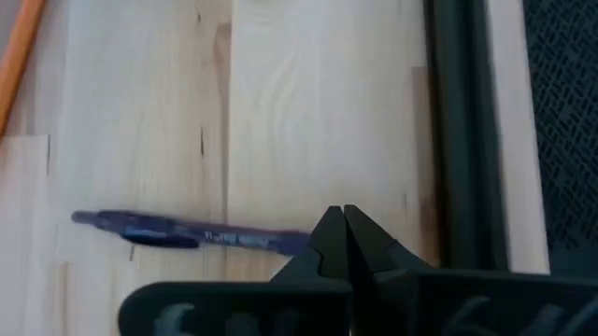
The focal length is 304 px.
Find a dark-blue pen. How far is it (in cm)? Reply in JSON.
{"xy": [188, 234], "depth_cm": 13.6}
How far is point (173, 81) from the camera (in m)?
0.150
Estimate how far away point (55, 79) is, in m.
0.155
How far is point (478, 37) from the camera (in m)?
0.126
